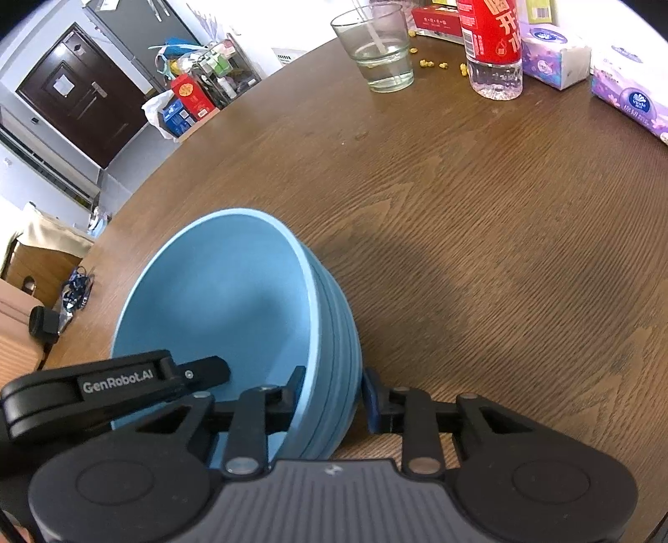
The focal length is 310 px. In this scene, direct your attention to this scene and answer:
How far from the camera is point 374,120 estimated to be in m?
0.305

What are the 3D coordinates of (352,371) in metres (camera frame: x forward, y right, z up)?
(0.121, 0.006, -0.028)

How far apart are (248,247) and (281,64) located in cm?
146.3

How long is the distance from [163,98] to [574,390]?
2372 millimetres

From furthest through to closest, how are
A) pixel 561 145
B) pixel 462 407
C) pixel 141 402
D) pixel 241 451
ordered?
1. pixel 561 145
2. pixel 141 402
3. pixel 462 407
4. pixel 241 451

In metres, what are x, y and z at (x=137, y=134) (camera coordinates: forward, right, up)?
(3.324, -2.847, 2.386)

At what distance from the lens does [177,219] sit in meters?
0.373

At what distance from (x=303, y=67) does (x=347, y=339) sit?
0.546 metres

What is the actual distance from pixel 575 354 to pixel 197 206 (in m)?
0.425

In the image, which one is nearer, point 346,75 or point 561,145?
point 561,145

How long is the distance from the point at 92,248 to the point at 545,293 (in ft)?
2.385

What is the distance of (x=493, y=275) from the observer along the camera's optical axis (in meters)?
0.198

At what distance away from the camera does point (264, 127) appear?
1.268 feet

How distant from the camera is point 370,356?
0.209m

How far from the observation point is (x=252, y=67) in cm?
147.1

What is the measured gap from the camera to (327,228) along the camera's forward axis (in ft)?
0.872

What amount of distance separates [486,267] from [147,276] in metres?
0.221

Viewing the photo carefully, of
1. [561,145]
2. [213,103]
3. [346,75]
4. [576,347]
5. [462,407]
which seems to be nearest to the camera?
[462,407]

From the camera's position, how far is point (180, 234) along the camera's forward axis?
0.154 m

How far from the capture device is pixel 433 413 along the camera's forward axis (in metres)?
0.080

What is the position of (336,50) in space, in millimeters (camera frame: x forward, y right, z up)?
(438, 1, 463)

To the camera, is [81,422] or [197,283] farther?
[197,283]

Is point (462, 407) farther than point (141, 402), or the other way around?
point (141, 402)
